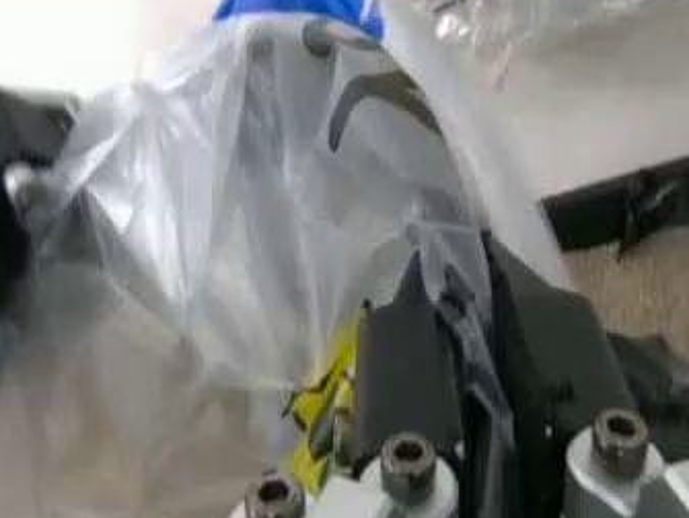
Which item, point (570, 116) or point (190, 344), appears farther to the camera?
point (570, 116)

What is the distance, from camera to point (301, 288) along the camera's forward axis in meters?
0.157

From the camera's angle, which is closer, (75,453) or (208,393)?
(208,393)

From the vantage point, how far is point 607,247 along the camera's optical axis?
22.55 inches

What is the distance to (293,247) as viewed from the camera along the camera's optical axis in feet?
0.520

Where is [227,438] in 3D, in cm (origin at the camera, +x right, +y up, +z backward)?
(-3.2, -3.7, -18.4)

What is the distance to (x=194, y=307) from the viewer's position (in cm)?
17.9

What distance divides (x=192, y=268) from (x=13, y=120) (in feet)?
0.299

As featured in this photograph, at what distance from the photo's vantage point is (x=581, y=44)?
19.39 inches

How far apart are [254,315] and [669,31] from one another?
0.414 m

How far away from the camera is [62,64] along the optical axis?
666mm

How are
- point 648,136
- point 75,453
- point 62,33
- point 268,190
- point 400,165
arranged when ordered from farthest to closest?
point 62,33, point 648,136, point 75,453, point 268,190, point 400,165

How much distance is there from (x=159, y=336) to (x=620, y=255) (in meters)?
0.469

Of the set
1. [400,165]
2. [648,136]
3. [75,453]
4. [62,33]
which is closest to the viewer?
[400,165]

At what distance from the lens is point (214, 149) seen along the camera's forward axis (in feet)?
0.577

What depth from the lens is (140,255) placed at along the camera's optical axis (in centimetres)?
19.4

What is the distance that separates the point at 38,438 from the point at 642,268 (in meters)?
0.476

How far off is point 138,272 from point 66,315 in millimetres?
38

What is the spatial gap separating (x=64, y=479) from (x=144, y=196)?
0.075 m

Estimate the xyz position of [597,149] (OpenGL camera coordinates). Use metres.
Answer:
(0.208, 0.067, -0.536)

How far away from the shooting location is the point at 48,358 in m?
0.220

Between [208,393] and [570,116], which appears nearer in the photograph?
[208,393]

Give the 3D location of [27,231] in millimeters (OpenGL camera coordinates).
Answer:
(-104, 7, -227)
